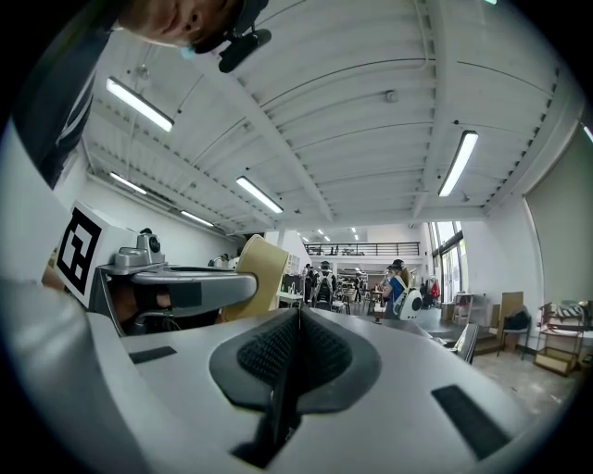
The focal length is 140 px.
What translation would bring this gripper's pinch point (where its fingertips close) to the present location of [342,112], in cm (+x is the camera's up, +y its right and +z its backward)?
(155.0, 52.0, -122.7)

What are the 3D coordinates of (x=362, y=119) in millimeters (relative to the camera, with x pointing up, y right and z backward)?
(1449, 782, -1364)

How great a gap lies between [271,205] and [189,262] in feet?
12.866

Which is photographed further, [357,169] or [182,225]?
[182,225]

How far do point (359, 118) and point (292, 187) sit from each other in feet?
6.039

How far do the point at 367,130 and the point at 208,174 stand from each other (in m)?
3.185

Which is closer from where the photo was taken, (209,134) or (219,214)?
(209,134)

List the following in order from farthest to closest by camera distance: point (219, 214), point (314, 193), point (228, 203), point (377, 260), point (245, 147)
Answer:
point (377, 260) > point (219, 214) > point (228, 203) > point (314, 193) > point (245, 147)

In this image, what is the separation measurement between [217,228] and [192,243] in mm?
1081

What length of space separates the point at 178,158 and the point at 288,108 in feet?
8.135

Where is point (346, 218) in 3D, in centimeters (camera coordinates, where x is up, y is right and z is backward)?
(46.1, 124.7, -366.9)

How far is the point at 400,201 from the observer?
8.922 feet

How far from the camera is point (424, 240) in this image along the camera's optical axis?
185.66 inches

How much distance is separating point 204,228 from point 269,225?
258.8 cm

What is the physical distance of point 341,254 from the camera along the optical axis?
19.142 ft

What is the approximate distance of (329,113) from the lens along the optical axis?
137.6 centimetres

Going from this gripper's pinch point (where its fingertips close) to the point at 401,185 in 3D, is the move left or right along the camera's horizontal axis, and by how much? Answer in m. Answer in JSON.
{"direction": "right", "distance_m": 1.966}

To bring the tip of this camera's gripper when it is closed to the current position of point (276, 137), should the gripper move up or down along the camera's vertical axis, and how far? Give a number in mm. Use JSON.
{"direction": "up", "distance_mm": 1421}

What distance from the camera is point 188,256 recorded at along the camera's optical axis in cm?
421.6

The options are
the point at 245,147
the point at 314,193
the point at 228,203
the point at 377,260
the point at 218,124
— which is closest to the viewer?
the point at 218,124

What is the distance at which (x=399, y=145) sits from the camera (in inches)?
61.04

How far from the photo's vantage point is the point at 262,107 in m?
1.369

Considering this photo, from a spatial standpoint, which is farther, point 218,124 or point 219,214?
point 219,214

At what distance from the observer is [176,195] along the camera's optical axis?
11.282 ft

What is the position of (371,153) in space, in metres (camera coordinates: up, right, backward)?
(1.256, 1.077, -1.813)

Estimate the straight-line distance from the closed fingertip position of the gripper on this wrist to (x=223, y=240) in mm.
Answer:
5821

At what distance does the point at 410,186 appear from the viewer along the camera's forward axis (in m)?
2.225
